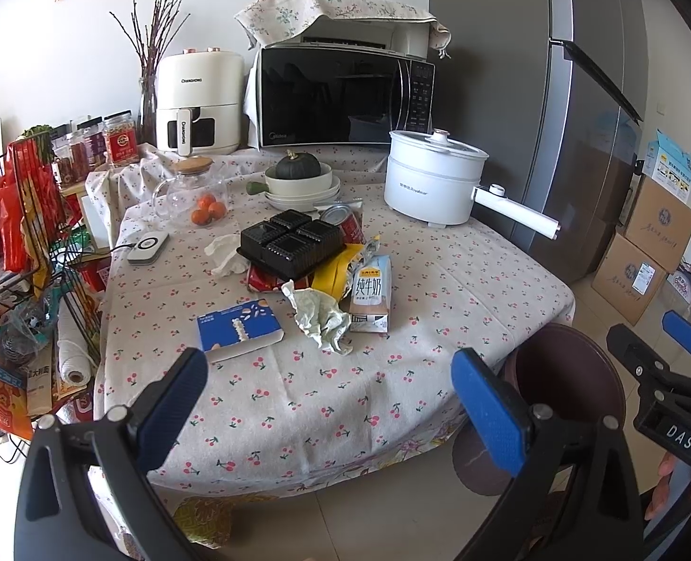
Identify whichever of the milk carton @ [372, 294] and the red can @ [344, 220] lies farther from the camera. The red can
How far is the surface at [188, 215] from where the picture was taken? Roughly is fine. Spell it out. Five hundred thirty-three millimetres
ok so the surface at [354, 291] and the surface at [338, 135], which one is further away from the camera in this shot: The surface at [338, 135]
